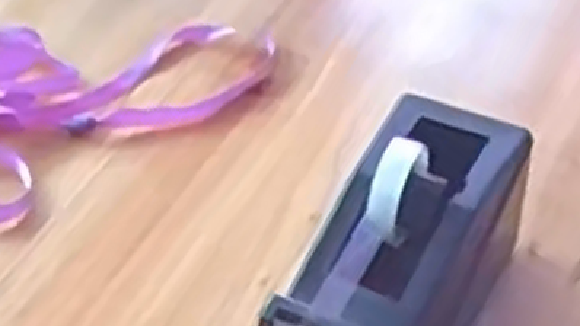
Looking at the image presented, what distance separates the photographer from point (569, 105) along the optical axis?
601mm

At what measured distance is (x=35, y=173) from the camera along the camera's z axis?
21.99 inches

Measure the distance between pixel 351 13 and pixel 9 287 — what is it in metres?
0.274

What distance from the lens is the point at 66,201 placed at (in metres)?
0.543

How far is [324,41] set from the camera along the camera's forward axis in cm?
65.1

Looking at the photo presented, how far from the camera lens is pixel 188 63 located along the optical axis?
2.043ft

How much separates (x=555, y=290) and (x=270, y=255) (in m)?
0.123

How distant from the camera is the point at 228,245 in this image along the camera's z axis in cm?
52.4

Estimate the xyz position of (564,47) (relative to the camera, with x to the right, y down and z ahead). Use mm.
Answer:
(148, -63, 644)

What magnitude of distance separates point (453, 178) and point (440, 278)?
45 mm

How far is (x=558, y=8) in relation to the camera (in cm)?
67.8

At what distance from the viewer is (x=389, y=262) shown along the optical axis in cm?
43.9

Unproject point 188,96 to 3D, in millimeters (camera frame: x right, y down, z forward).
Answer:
(-53, -35, 606)

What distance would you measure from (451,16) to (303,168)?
0.159 metres

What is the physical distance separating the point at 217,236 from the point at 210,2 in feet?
0.657

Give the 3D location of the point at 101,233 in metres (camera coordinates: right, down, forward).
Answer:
(-0.087, 0.033, 0.525)

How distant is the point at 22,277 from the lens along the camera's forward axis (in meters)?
0.505

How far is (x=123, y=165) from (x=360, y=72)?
0.478 feet
